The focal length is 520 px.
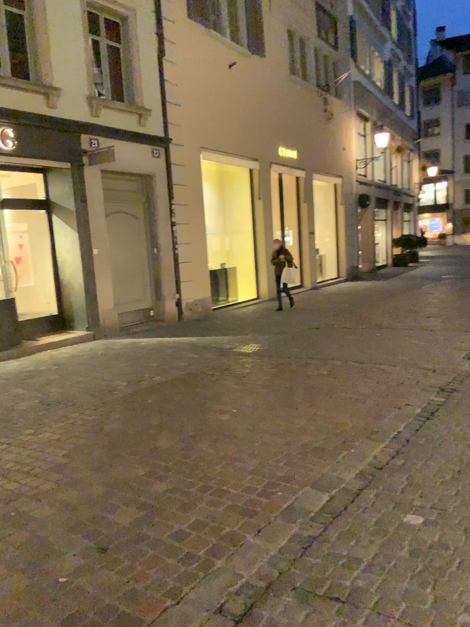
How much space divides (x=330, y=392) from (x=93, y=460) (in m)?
2.29

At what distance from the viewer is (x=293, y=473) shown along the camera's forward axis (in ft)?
10.3

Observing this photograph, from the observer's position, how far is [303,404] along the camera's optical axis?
4480 millimetres

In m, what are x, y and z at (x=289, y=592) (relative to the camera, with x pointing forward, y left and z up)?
(2.05, -0.22, -1.13)

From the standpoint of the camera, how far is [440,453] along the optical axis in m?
3.32

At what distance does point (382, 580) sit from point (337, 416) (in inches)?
81.9

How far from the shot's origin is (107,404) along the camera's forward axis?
187 inches

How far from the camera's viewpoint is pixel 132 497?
291 cm

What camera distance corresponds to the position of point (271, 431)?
3859 millimetres

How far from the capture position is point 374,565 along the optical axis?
2170 millimetres

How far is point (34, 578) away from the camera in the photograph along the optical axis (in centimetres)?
222

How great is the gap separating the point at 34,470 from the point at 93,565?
50.9 inches

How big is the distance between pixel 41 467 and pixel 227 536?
156 cm

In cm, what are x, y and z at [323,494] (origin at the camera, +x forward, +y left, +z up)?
(284, -49, -103)

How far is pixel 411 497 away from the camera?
2750mm

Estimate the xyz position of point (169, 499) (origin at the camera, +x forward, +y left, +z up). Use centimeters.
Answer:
(286, 36, -106)
